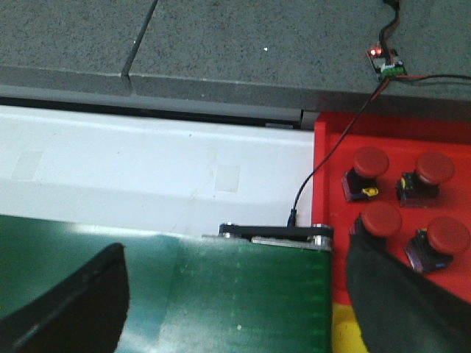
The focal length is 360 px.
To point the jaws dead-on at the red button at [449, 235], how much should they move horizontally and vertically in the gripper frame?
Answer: right 19.5 cm, down 10.7 cm
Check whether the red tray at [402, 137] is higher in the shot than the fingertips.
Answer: yes
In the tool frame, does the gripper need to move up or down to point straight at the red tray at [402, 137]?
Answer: down
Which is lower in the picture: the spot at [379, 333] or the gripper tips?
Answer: the spot at [379, 333]
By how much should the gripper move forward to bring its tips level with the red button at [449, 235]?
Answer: 19.9 cm
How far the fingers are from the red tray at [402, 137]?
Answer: 43.1 cm
